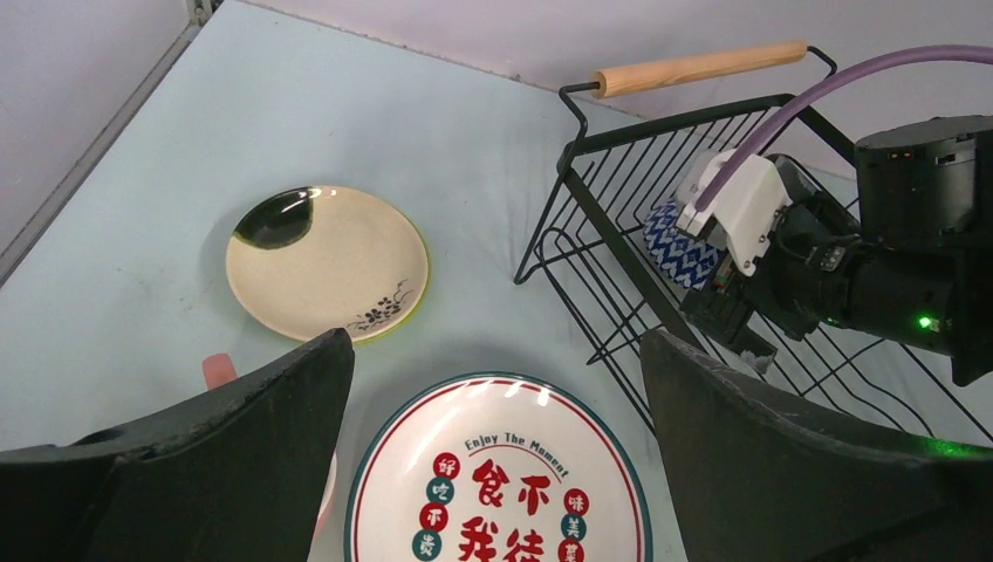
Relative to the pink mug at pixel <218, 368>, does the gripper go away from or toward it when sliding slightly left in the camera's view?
Toward
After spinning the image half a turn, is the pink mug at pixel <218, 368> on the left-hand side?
No
